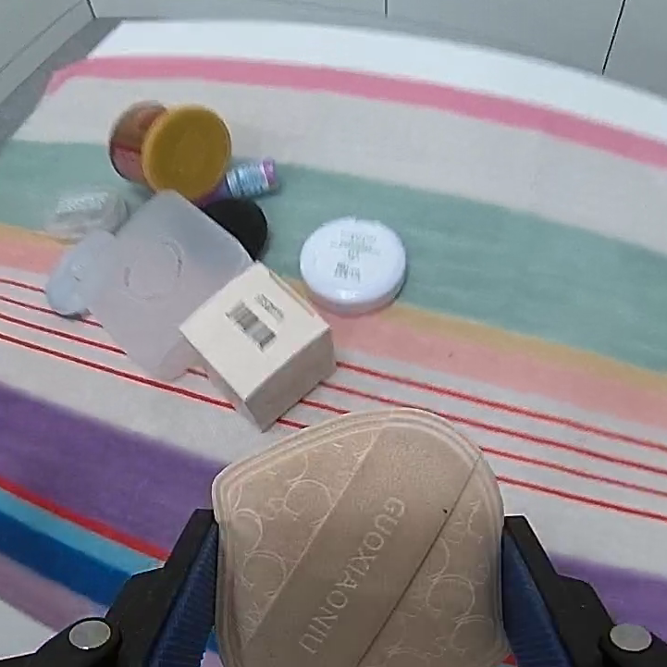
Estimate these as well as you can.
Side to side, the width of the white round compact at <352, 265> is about 5.6 cm.
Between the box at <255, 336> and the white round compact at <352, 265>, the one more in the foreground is the box.
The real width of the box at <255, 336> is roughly 5.3 cm.
